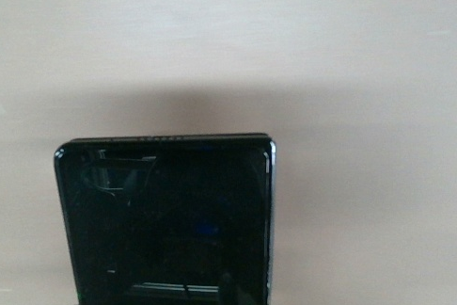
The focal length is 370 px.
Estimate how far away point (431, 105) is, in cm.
18.2
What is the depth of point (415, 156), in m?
0.191
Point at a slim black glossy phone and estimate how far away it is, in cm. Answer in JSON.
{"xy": [168, 214], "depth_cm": 11.7}
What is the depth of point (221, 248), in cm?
12.0
